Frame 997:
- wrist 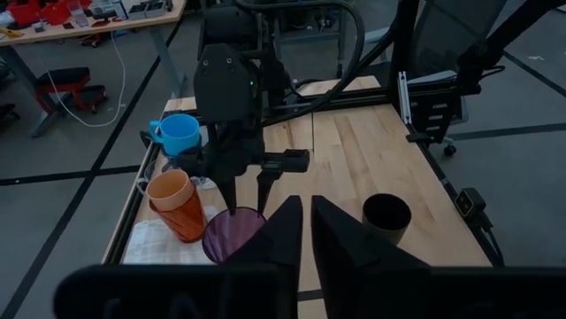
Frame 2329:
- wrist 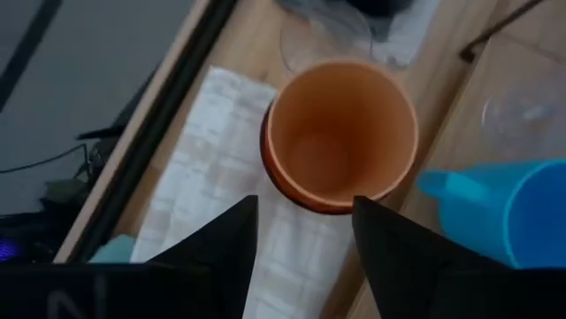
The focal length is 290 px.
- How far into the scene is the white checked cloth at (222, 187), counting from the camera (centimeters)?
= 26
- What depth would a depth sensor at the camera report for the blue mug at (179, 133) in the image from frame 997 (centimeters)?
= 68
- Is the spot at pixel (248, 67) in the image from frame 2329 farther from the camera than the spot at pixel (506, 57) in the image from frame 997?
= no
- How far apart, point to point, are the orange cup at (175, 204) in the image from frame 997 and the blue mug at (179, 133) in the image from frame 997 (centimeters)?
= 23
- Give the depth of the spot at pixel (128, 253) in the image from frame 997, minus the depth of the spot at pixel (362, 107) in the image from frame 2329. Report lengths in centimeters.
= 38
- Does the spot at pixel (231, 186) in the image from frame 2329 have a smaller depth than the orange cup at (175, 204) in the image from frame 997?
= yes
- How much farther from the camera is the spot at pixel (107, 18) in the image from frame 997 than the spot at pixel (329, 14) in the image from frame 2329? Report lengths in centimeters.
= 186
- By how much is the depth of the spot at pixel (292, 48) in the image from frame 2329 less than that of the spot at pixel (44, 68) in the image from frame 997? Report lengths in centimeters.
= 300
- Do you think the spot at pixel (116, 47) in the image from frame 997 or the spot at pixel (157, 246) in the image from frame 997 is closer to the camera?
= spot at pixel (157, 246) in the image from frame 997
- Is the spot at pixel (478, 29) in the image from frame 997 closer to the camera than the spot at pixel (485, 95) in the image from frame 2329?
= no
